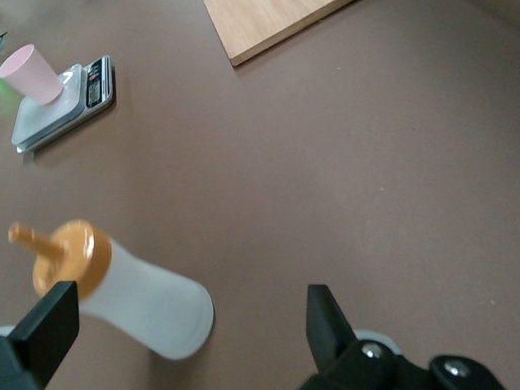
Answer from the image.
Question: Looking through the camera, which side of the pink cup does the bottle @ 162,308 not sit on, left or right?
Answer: left

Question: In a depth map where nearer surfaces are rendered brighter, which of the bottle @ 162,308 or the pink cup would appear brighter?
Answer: the bottle

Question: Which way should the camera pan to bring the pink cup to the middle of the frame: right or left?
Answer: left

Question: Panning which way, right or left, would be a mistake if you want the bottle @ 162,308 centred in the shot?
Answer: right

